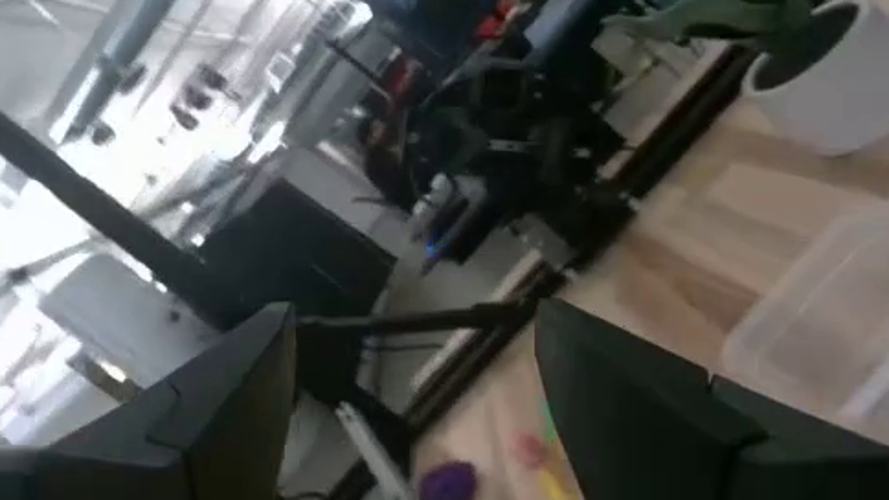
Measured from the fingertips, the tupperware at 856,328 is 36cm away.
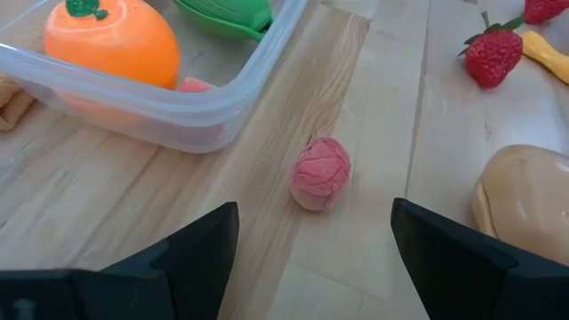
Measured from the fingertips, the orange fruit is 10cm away.
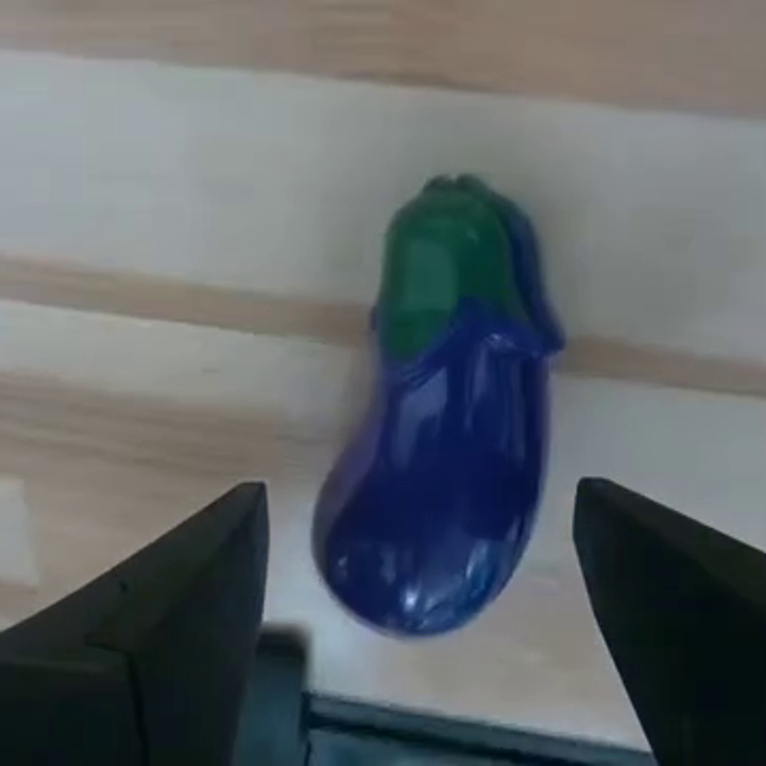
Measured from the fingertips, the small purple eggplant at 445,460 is 1cm away.
